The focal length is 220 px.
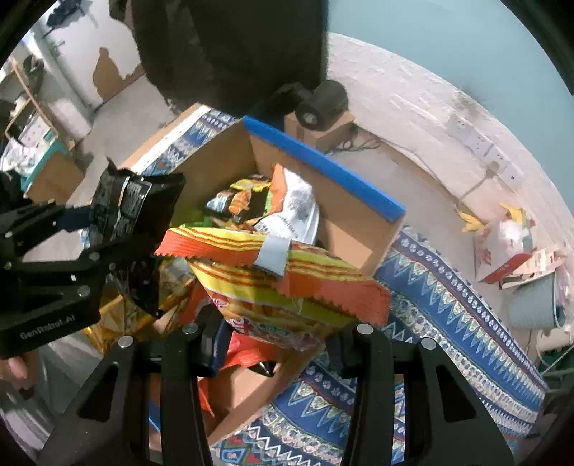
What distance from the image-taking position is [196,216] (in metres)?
0.298

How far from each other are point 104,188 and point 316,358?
27.1 centimetres

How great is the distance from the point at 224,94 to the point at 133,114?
3.905 ft

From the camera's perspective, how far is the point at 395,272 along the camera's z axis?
0.254 meters

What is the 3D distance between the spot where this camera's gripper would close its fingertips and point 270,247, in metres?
0.057

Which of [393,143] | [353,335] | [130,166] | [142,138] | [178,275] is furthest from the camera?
[142,138]

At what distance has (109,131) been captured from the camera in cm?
114.9

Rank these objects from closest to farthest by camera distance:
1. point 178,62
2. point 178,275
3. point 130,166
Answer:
point 178,275 < point 130,166 < point 178,62

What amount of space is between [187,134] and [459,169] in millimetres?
858

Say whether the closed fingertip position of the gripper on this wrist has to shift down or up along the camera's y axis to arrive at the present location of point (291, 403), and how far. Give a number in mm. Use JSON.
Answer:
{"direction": "down", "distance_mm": 163}

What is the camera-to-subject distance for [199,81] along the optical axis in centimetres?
47.4

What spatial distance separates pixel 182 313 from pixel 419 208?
80.9cm

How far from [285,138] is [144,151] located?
0.346 meters

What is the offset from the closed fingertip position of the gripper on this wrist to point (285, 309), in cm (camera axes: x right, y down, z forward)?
(0.2, -0.9, -5.3)

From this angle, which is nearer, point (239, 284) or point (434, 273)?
point (239, 284)

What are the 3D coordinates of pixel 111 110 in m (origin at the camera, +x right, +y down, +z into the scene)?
(-1.458, -1.069, 1.303)

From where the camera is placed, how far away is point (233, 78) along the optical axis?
19.40 inches

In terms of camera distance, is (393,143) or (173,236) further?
(393,143)

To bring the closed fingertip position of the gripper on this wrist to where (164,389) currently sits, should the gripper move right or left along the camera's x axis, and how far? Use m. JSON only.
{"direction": "left", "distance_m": 0.033}

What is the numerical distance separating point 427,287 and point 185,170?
33.7 cm

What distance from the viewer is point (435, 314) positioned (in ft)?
0.738

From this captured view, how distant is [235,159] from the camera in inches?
11.51

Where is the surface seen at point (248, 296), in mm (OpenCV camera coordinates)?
(-10, 23, 77)

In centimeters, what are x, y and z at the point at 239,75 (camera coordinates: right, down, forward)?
(-10.7, -43.9, 49.9)

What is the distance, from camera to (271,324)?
0.279 feet

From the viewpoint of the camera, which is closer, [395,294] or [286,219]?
[286,219]

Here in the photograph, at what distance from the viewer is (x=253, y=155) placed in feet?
1.028
